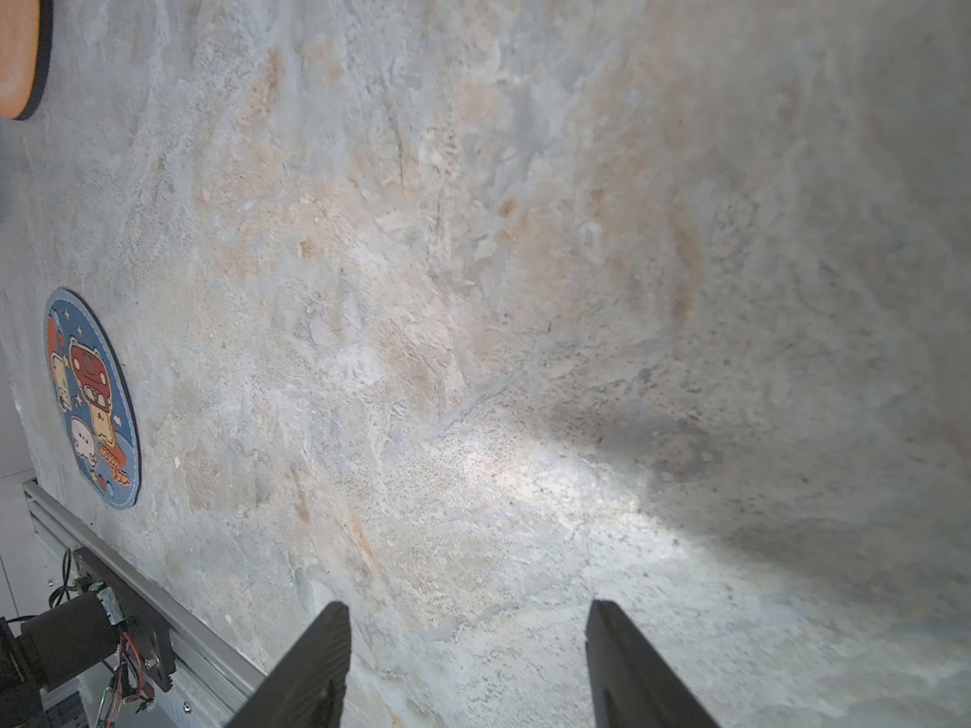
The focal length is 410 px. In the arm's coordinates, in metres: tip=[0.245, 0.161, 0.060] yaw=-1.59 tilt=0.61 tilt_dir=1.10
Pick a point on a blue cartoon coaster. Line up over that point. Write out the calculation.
Blue cartoon coaster: at (82, 365)
Where the gripper would land: (551, 517)
Gap right in the image ≈ -0.417 m
Gap up in the image ≈ 0.009 m
Image right, in the arm's axes = (cos(yaw), sin(yaw)) = (cos(-1.59), sin(-1.59)) = (-0.019, -1.000)
Image up, in the arm's axes = (-sin(yaw), cos(yaw)) = (1.000, -0.019)
Move = gap right · image right + gap up · image up = -0.417 · (-0.019, -1.000) + 0.009 · (1.000, -0.019) = (0.017, 0.417) m
New position = tip + move = (0.245, 0.161) + (0.017, 0.417) = (0.262, 0.578) m
Distance to move = √(0.017² + 0.417²) = 0.417 m
Lined up before the move (within 0.02 m)? 0.417 ≥ 0.02, so no
